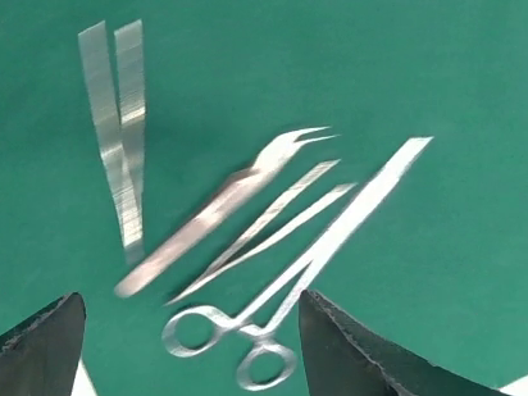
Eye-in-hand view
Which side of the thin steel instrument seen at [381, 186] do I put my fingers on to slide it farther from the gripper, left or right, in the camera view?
Left

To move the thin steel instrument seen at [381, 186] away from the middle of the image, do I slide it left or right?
Right

